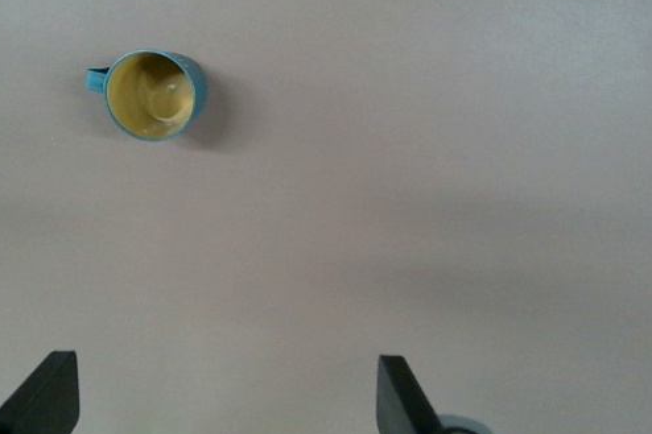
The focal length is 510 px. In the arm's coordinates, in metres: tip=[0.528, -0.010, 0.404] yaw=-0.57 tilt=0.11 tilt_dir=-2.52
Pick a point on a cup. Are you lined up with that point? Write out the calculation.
Cup: pixel (152, 89)
Going straight down, the gripper lands at: (267, 153)
Offset right in the picture ≈ -0.121 m
Offset up in the picture ≈ 0.072 m
Picture right, in the arm's axes = (cos(yaw), sin(yaw)) = (cos(-0.57), sin(-0.57)) = (0.842, -0.540)
Picture up, in the arm's axes = (-sin(yaw), cos(yaw)) = (0.540, 0.842)
Move = offset right × picture right + offset up × picture up = -0.121 × (0.842, -0.540) + 0.072 × (0.540, 0.842) = (-0.063, 0.126) m
New position = tip + move = (0.528, -0.010) + (-0.063, 0.126) = (0.465, 0.116) m
Distance to move = √((-0.063)² + 0.126²) = 0.141 m
Lined up (within 0.02 m)? 0.141 ≥ 0.02, so no
